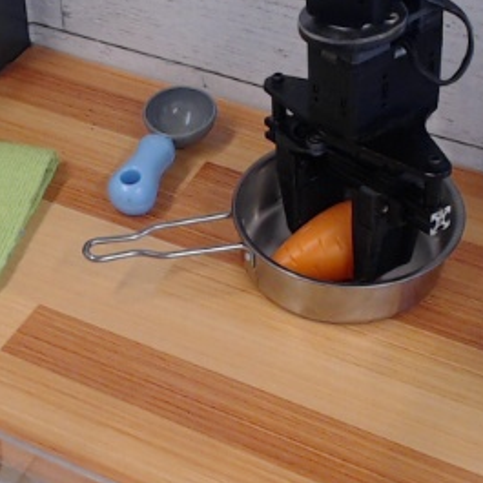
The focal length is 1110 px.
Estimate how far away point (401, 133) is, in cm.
43.3
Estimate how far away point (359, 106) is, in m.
0.42
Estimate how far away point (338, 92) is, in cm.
42.5
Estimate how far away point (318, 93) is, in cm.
43.6
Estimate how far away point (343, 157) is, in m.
0.46
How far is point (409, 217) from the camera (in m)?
0.43
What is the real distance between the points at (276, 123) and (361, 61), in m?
0.08
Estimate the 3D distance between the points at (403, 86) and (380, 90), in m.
0.01
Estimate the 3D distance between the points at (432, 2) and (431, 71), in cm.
2.7
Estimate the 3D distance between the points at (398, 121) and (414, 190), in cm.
2.9
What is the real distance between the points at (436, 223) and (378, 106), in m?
0.05
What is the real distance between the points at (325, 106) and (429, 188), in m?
0.05
